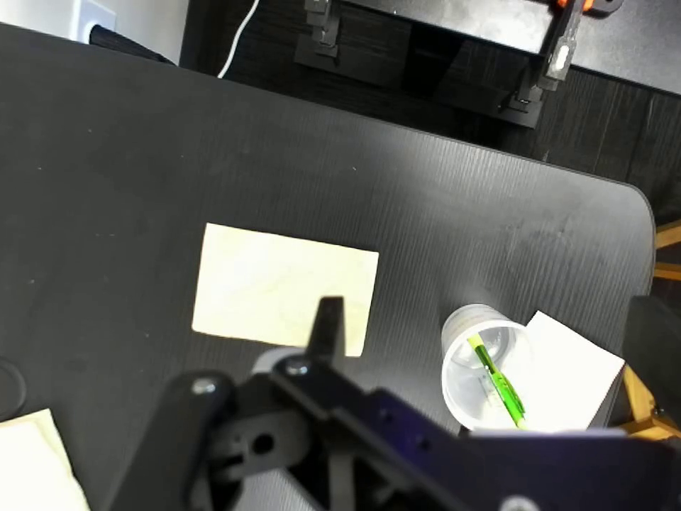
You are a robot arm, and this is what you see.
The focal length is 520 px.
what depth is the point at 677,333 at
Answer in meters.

Close to 0.13 meters.

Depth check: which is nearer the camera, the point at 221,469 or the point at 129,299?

The point at 221,469, it seems.

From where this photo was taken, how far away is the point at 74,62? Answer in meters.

0.50 meters.

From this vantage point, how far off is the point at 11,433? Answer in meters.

Looks like 0.55 meters.

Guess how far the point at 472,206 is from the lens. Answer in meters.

Roughly 0.49 meters from the viewpoint.

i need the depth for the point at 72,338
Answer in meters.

The camera is 0.54 meters from the point at 72,338.

